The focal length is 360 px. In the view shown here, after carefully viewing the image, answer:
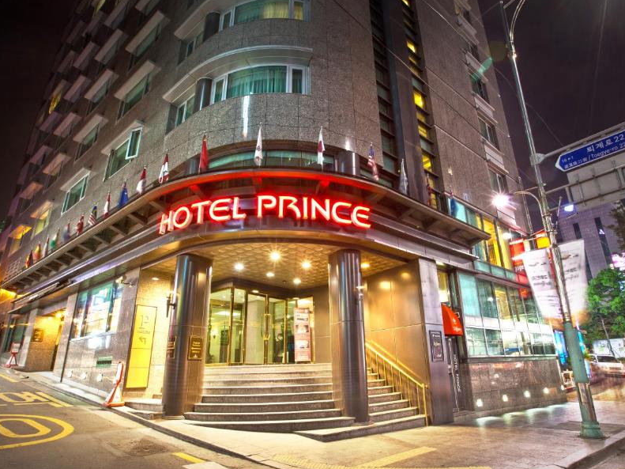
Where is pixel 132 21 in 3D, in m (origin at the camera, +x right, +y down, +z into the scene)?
(-12.11, -14.41, 25.51)

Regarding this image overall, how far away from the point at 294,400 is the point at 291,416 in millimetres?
810

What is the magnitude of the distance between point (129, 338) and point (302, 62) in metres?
12.7

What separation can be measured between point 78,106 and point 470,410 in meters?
32.9

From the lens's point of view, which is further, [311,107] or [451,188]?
[451,188]

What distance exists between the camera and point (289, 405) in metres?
10.5

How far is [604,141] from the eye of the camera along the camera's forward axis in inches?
373

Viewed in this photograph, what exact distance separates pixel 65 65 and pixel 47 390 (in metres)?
34.6

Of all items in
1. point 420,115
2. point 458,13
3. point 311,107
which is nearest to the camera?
point 311,107

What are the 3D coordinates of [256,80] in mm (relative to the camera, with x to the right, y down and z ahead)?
(-2199, -6195, 14700)

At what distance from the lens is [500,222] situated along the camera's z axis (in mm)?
20485

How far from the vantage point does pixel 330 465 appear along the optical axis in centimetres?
658

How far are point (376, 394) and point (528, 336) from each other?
10.6 meters

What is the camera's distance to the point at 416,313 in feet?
43.4

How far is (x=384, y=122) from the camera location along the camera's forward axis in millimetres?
17269

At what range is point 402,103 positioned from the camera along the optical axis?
17.8 metres

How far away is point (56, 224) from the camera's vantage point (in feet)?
84.0

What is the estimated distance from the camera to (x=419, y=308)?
13.2 m

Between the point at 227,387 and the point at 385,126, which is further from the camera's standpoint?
the point at 385,126

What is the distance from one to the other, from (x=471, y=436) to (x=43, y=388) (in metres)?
17.0

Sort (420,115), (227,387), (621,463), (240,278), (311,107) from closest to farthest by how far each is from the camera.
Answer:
(621,463) → (227,387) → (311,107) → (240,278) → (420,115)

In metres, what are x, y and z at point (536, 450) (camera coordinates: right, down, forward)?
(4.90, 4.72, 7.32)

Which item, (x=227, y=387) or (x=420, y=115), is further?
(x=420, y=115)
